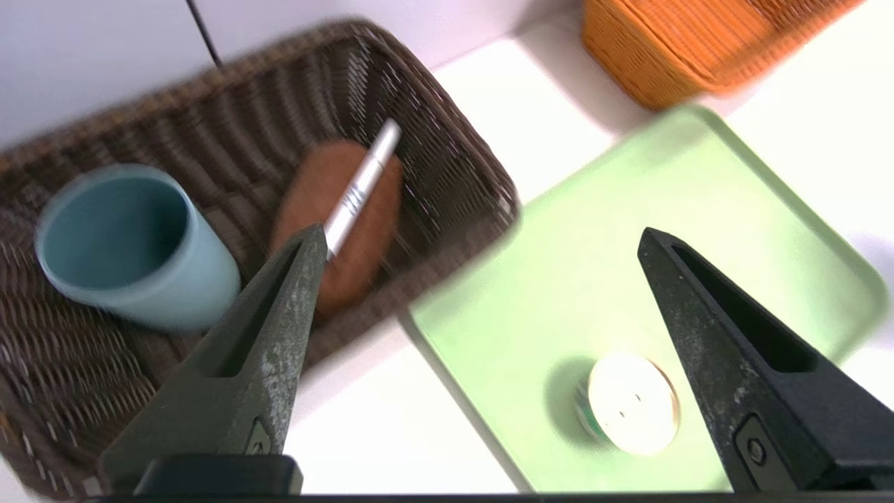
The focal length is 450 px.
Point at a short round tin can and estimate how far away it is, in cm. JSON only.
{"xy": [632, 404], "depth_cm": 31.8}
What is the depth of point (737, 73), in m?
0.39
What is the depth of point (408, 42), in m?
0.39
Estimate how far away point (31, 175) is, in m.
0.25
